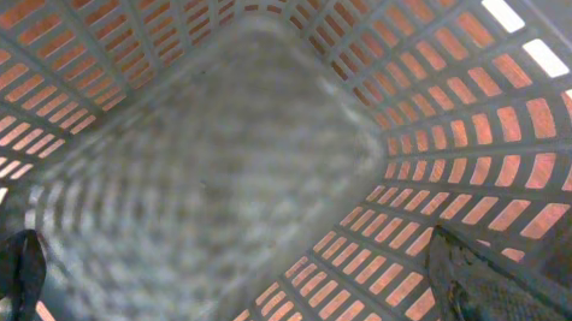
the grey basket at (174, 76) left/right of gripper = left
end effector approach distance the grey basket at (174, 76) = 0.315 m
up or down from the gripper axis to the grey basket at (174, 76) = down
